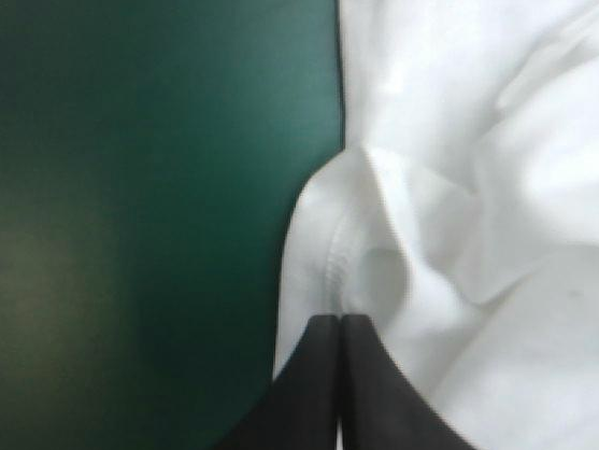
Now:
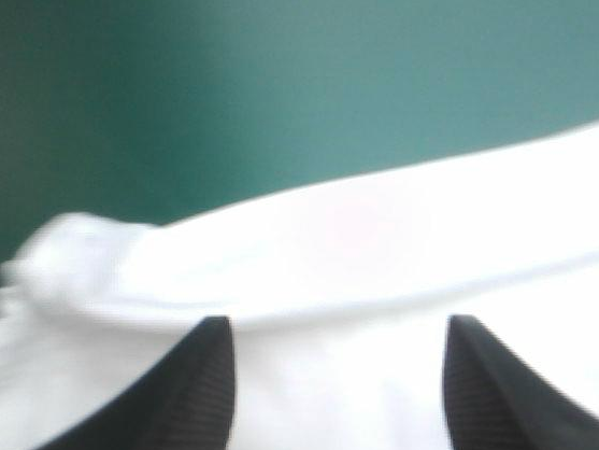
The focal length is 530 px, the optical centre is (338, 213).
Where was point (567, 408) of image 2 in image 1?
on the gripper
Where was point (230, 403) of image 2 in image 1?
on the gripper
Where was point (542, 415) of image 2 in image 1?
on the gripper
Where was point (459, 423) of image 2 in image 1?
on the gripper
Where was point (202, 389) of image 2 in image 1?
on the gripper
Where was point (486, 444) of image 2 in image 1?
on the gripper
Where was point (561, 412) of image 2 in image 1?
on the gripper
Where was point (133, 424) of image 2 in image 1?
on the gripper
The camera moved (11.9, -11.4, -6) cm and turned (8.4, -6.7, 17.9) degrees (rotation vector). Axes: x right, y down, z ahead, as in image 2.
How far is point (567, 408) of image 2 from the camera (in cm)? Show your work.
In image 1: it moves with the camera, so can't triangulate
Depth ≈ 8.0 cm
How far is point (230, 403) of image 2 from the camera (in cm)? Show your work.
In image 1: it moves with the camera, so can't triangulate
Depth ≈ 11.3 cm
